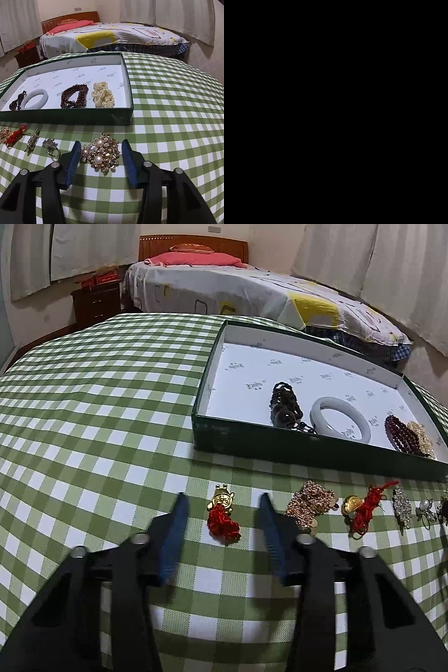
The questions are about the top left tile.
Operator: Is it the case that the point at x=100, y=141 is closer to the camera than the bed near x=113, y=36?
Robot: yep
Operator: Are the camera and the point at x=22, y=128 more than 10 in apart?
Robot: nope
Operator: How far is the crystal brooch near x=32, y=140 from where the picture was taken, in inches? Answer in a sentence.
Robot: The depth at the crystal brooch near x=32, y=140 is 5 in.
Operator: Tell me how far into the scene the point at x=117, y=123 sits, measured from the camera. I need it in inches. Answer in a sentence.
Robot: The depth at the point at x=117, y=123 is 6 in.
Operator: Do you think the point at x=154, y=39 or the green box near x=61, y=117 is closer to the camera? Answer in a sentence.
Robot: Comparing the point at x=154, y=39 and the green box near x=61, y=117, the smaller distance from the camera belongs to the green box near x=61, y=117.
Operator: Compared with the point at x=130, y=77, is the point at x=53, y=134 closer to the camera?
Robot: yep
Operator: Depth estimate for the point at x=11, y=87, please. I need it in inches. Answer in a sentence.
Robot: The distance between the lens and the point at x=11, y=87 is 9 in.
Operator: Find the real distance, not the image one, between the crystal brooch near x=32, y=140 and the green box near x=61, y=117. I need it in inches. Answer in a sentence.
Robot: Measured point to point, the crystal brooch near x=32, y=140 and the green box near x=61, y=117 are 2 in apart.
